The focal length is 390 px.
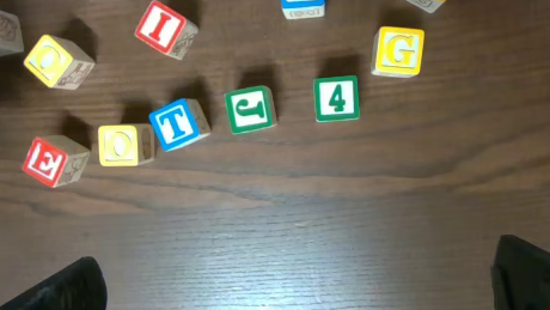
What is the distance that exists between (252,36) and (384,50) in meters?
0.10

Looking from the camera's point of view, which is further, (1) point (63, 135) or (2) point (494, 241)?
(1) point (63, 135)

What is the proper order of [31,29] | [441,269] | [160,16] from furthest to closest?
1. [31,29]
2. [441,269]
3. [160,16]

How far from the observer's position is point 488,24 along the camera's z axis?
277 mm

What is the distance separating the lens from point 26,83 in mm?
327

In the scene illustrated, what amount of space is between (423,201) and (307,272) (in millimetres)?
107

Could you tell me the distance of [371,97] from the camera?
11.55 inches

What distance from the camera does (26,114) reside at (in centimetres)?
33.0

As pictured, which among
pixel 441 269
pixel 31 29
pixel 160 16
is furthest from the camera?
pixel 31 29

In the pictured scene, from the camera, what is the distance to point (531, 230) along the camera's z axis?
0.29 m

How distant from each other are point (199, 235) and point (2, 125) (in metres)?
0.19

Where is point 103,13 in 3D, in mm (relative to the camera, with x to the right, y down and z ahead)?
(-139, -115, 312)

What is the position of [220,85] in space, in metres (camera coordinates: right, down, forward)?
(-0.043, -0.055, 0.307)

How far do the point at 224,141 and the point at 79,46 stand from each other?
0.472 feet

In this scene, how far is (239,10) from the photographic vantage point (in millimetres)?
299

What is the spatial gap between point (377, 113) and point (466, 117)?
6.7 centimetres

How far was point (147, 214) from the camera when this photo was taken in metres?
0.33

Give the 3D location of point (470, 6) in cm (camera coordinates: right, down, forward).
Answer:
(14.5, -11.0, 27.8)

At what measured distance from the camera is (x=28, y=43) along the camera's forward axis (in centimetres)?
32.3

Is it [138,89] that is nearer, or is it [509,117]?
[509,117]

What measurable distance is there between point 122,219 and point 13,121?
0.12 metres

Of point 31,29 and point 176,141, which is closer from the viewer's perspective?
point 176,141

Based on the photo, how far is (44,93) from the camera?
326 mm
